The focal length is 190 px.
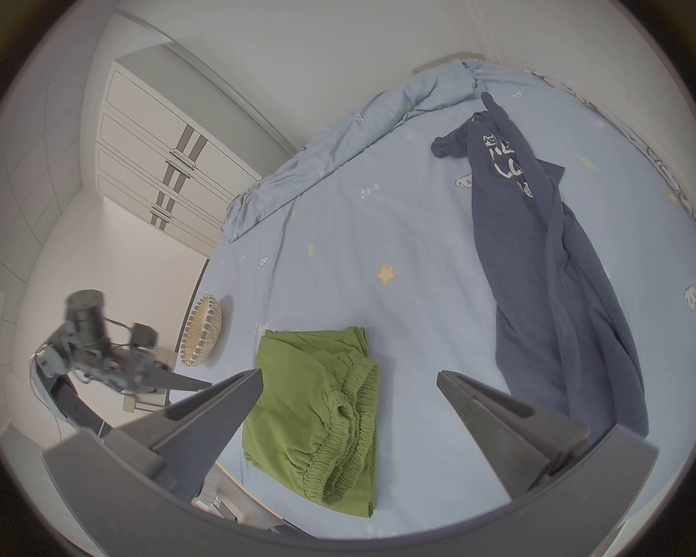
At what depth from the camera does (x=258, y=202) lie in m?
0.856

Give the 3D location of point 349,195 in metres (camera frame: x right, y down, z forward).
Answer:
(0.004, -0.217, 0.481)

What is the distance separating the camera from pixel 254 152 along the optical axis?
117.9 centimetres

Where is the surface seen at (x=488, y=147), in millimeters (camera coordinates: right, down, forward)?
(248, -230, 250)

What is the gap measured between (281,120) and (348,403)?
1.860 metres

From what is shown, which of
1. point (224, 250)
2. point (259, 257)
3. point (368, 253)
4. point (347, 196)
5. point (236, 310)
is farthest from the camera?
point (224, 250)

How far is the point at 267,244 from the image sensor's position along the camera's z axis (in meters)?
0.648

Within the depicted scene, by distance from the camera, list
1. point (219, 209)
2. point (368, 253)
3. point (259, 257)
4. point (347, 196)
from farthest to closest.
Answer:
1. point (219, 209)
2. point (259, 257)
3. point (347, 196)
4. point (368, 253)

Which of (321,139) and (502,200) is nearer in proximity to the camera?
(502,200)

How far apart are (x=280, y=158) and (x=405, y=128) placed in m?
1.281

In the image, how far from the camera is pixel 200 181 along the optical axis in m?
1.173

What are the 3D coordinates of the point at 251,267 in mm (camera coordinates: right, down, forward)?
(-345, -38, 642)

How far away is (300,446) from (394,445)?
12.2 centimetres

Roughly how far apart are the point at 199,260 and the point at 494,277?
13.814 ft

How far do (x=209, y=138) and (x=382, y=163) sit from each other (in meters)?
1.227

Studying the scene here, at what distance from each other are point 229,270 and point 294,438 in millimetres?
789

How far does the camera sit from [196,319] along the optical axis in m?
0.674

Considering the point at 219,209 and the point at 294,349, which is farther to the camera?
the point at 219,209

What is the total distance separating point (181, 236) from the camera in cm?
175.0

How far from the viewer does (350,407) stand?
202 mm

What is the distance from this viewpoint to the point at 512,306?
0.572ft

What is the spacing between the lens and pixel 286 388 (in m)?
0.266
